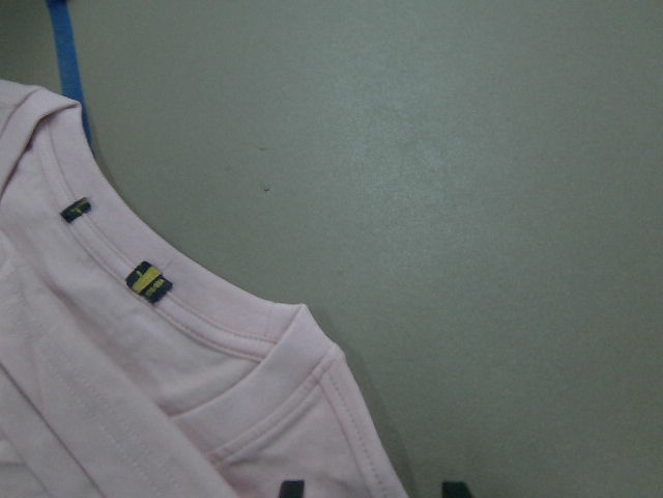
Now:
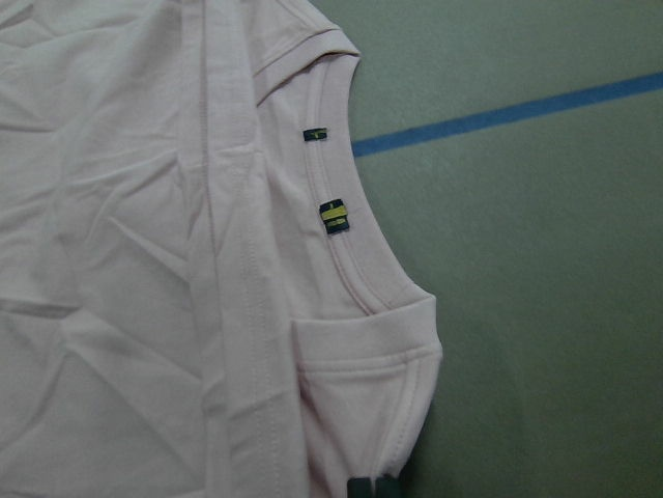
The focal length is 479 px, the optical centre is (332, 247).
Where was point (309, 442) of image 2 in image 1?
out of view
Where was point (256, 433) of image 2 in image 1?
out of view
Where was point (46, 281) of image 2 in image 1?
out of view
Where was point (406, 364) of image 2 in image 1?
moved
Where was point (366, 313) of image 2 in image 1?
moved
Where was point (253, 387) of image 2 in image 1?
out of view
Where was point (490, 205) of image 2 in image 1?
out of view
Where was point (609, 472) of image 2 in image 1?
out of view
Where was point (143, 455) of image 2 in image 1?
out of view
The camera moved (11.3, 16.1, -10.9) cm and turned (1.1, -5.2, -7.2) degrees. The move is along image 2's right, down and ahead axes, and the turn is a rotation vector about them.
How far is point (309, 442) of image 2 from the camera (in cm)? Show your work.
Same point in image 1: out of view, so can't triangulate
Depth: about 18.0 cm
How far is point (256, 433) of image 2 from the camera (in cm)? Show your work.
Same point in image 1: out of view, so can't triangulate
Depth: about 18.0 cm
